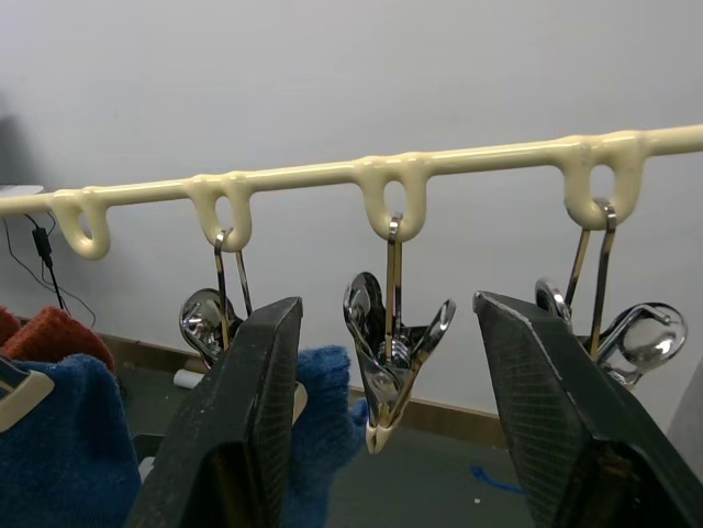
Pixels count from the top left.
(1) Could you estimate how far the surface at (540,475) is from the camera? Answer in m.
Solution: 0.072 meters
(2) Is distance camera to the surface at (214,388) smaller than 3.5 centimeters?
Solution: No
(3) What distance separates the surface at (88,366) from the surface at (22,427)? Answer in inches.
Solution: 1.1 inches
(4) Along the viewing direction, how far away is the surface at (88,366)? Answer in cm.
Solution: 16.8 centimeters
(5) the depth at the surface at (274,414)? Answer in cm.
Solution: 7.3 centimeters
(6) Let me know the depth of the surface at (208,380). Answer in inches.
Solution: 2.8 inches
